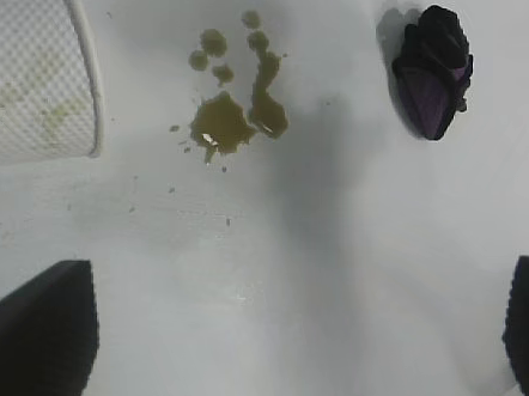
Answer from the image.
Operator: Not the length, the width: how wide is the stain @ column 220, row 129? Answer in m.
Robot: Around 0.032 meters across.
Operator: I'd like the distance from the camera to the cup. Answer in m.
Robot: Its depth is about 0.214 meters.
